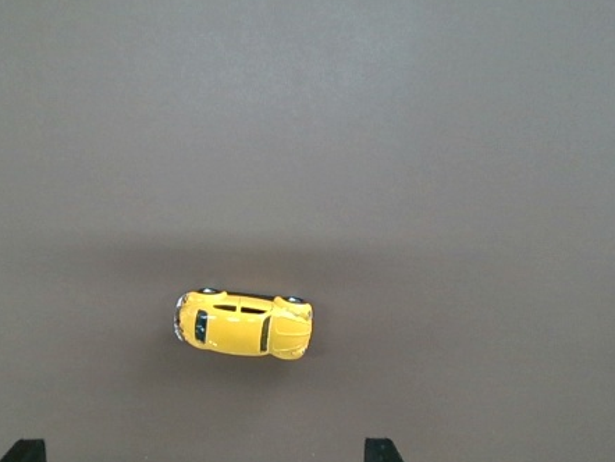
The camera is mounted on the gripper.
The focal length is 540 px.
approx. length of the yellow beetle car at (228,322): 4 in.
